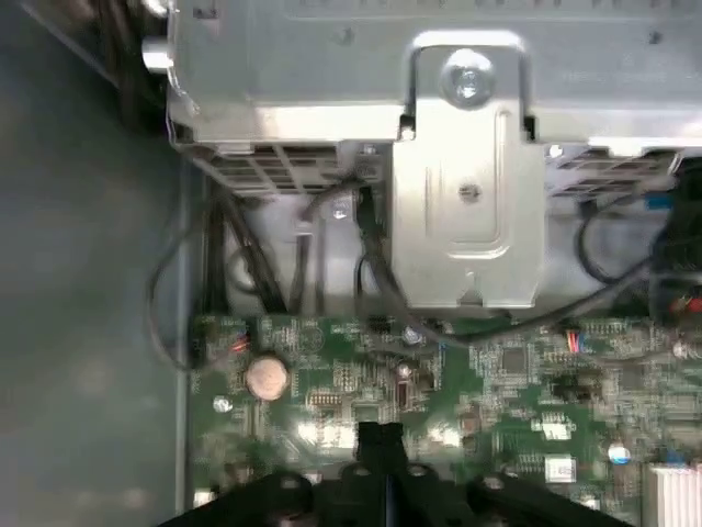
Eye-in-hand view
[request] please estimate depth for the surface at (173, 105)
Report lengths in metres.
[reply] Approximately 0.141 m
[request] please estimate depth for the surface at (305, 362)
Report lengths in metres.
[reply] Approximately 0.217 m
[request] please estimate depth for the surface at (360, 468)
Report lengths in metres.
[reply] Approximately 0.112 m
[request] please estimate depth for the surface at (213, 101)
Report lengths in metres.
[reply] Approximately 0.141 m
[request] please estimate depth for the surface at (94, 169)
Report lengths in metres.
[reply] Approximately 0.141 m
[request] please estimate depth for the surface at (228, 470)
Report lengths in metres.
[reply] Approximately 0.216 m
